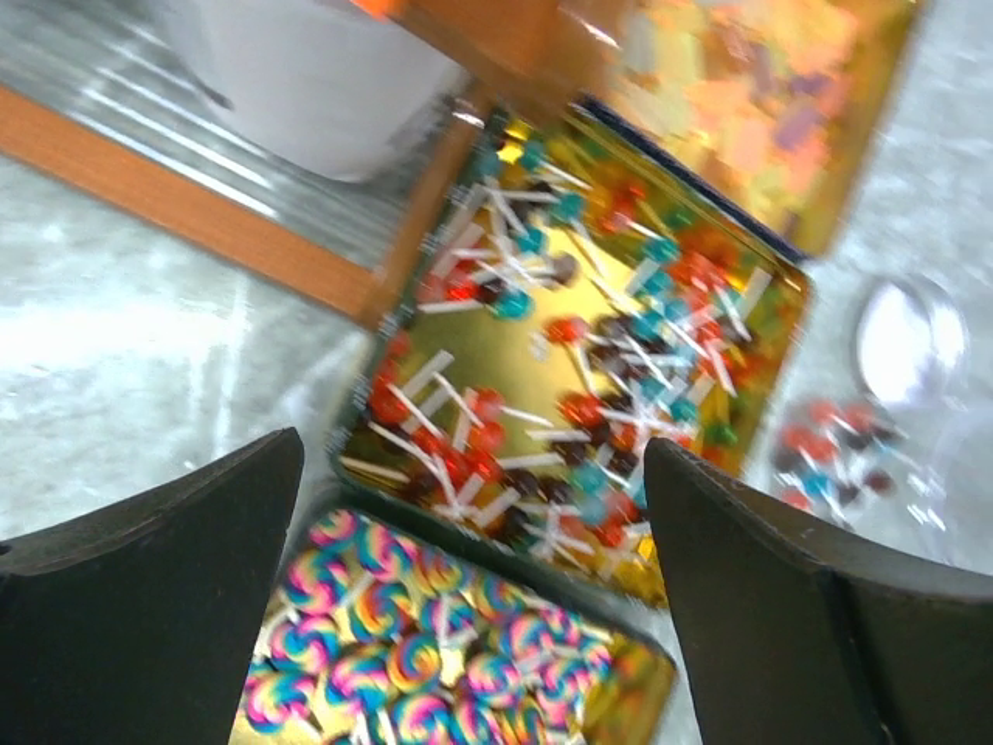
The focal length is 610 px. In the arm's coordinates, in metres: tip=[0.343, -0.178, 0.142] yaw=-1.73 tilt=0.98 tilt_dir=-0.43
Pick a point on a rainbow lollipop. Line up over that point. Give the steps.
Rainbow lollipop: pixel (415, 655)
Spot straight below the gripper: (385, 429)
Offset right in the image ≈ 0.014 m
Offset up in the image ≈ -0.096 m
Image right, in the arm's axes = (cos(yaw), sin(yaw)) = (cos(-1.73), sin(-1.73)) = (-0.159, -0.987)
Image up, in the arm's axes = (-sin(yaw), cos(yaw)) = (0.987, -0.159)
Move = offset right × image right + offset up × image up = 0.014 × (-0.159, -0.987) + (-0.096) × (0.987, -0.159) = (-0.097, 0.001) m
New position = tip + move = (0.343, -0.178) + (-0.097, 0.001) = (0.246, -0.177) m
Length of the move = √((-0.097)² + 0.001²) = 0.097 m
Already lined up (within 0.02 m)? 0.097 ≥ 0.02, so no
